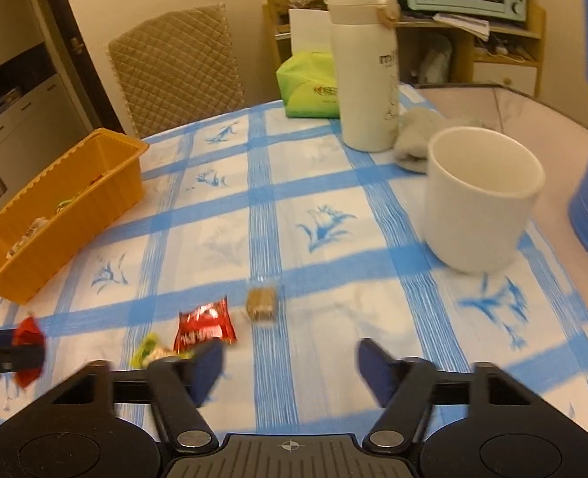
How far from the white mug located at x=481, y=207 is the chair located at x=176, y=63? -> That's roughly 1.082 m.
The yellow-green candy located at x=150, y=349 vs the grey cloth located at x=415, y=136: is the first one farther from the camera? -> no
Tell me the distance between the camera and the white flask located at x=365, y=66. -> Depth: 0.286 m.
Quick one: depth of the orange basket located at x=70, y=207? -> That's 0.285 m.
